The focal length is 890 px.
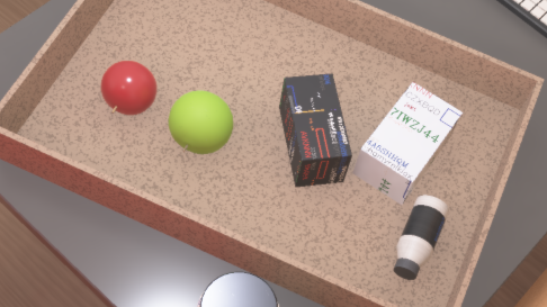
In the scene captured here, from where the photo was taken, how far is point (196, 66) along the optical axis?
1228mm

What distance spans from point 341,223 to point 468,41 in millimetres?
367

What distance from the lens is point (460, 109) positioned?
1.233m

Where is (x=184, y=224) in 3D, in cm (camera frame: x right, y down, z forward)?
(-10.6, 8.4, 105.4)

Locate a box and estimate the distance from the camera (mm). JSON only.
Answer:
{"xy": [314, 129], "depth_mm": 1109}

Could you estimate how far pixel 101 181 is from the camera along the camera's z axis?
1.055 meters

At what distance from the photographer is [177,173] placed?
114.3cm

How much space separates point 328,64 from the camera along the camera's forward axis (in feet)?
4.103

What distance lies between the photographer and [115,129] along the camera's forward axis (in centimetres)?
116.7

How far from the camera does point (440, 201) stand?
1106 mm

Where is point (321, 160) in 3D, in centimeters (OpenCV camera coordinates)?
(5.9, 0.8, 109.3)

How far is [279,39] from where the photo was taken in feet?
4.148
